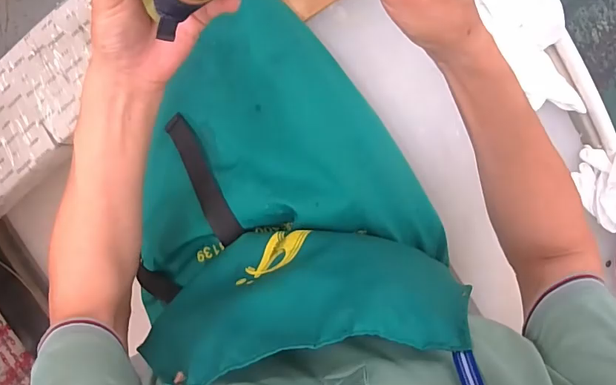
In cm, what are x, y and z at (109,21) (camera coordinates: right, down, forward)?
(-11.4, -9.7, 23.1)

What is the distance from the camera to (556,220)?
31.0cm

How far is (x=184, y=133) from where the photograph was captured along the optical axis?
45.5 cm

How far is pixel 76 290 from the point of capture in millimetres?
312

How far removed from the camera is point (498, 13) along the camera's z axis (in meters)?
0.474

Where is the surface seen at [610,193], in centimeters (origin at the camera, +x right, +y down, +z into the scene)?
(40.8, 0.8, 51.5)

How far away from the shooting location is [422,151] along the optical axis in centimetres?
52.6

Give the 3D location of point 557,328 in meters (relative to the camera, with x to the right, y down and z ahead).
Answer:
(0.167, 0.093, 0.262)

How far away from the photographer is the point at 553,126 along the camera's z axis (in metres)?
0.523

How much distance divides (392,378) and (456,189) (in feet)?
1.106

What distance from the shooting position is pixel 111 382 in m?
0.256

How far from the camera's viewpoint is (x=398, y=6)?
22.4 centimetres

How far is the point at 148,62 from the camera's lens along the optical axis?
270 mm
